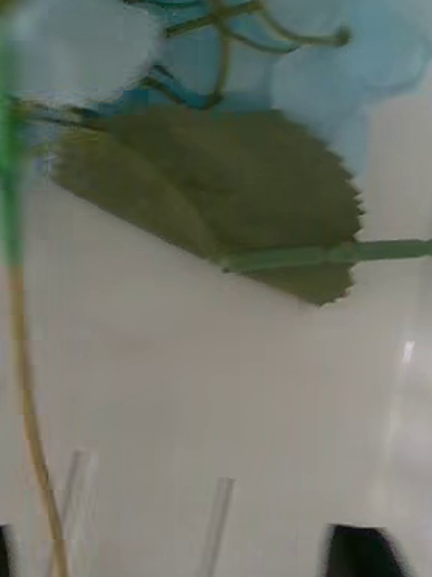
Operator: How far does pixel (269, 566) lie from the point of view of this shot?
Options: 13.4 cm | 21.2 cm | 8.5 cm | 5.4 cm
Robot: 21.2 cm
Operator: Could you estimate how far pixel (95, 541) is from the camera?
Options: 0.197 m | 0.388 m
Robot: 0.197 m
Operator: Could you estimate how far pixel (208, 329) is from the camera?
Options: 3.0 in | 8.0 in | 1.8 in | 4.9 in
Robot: 8.0 in
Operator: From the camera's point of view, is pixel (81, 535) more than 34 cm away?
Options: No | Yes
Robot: No
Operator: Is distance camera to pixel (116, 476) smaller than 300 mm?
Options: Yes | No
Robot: Yes
